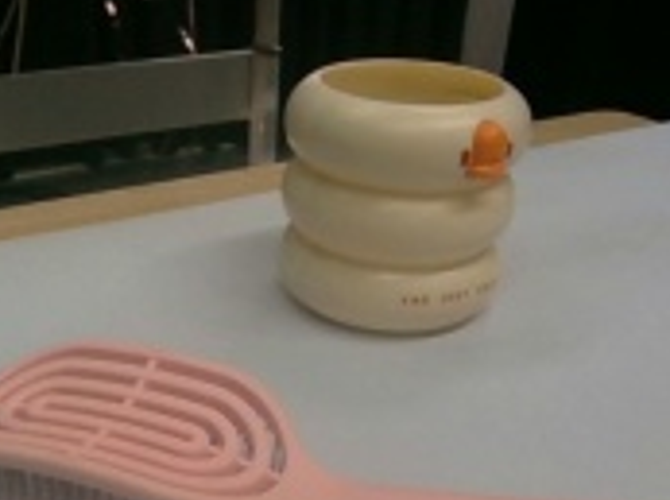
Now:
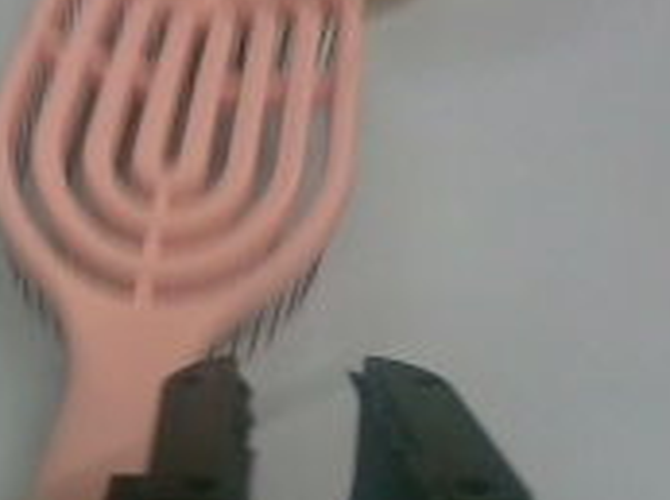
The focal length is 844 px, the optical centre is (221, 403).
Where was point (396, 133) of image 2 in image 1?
[454, 405]
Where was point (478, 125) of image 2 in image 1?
[510, 402]
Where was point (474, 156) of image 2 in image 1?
[508, 419]
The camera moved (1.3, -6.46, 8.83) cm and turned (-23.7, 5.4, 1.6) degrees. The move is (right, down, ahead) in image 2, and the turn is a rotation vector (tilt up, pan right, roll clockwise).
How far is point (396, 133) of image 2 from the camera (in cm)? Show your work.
Match in image 1: (454, 405)
Lens distortion: small
Without the rotation = (454, 405) rotated by (23.7, -5.4, -1.6) degrees = (381, 33)
Shift in y = 33 − 133 = -100 px
Pixels from centre = 33 − 403 = -370 px
Depth = (focal length × move down − pixels from centre × move ahead) ÷ shift = (844 × (-6.46) − (-370) × 8.83) ÷ (-100) = (-5452.24 − (-3267.1)) ÷ (-100) = -2185.14 ÷ (-100) = 21.9 cm
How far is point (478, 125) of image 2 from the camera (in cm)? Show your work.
Match in image 1: (510, 402)
Lens distortion: small
Without the rotation = (510, 402) rotated by (23.7, -5.4, -1.6) degrees = (440, 29)
Shift in y = 29 − 125 = -96 px
Pixels from centre = 29 − 403 = -374 px
Depth = (focal length × move down − pixels from centre × move ahead) ÷ shift = (844 × (-6.46) − (-374) × 8.83) ÷ (-96) = (-5452.24 − (-3302.42)) ÷ (-96) = -2149.82 ÷ (-96) = 22.4 cm
